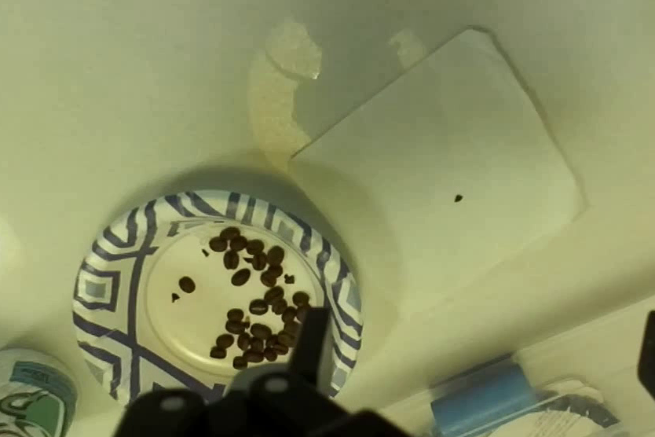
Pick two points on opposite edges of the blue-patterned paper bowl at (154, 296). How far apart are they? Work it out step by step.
Real span ≈ 14.4 cm
Edges: (73, 301), (357, 288)
Span in pixels = sqrt((357 - 73)^2 + (301 - 288)^2) = 284 px
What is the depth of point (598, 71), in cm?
29.5
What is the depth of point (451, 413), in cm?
34.7
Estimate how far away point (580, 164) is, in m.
0.316
